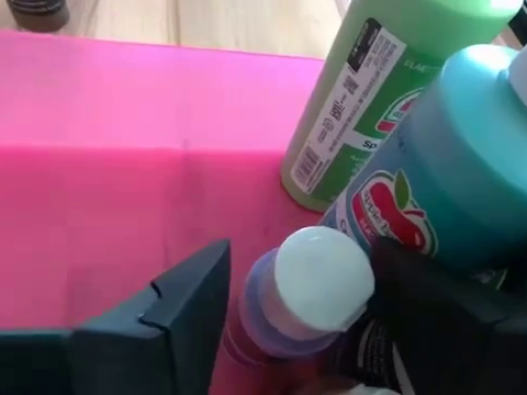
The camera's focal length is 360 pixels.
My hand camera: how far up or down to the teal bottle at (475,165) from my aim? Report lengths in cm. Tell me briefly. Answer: Shift 3 centimeters up to line up.
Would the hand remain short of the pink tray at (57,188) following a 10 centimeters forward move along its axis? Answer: no
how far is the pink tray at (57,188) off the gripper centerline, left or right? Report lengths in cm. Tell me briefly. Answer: It comes to 13 centimeters left.
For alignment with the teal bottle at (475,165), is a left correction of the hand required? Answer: no
